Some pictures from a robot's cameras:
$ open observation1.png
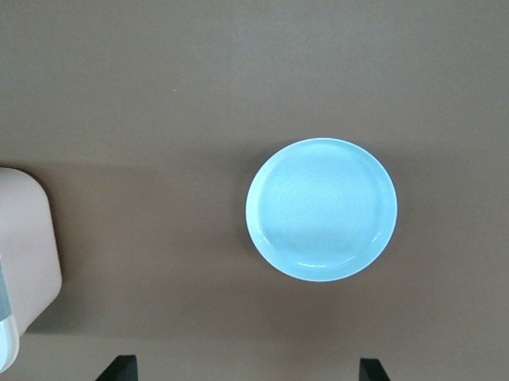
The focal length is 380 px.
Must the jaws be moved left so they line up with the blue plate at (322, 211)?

Nope.

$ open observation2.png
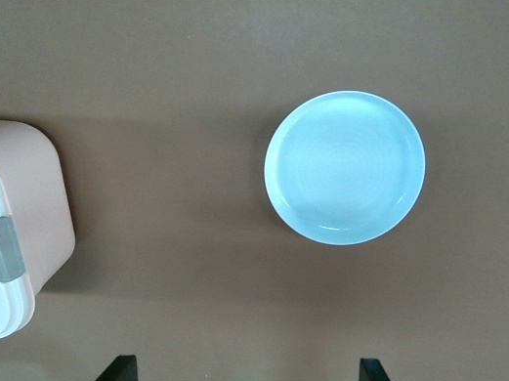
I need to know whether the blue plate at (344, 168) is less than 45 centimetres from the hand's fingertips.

Yep.

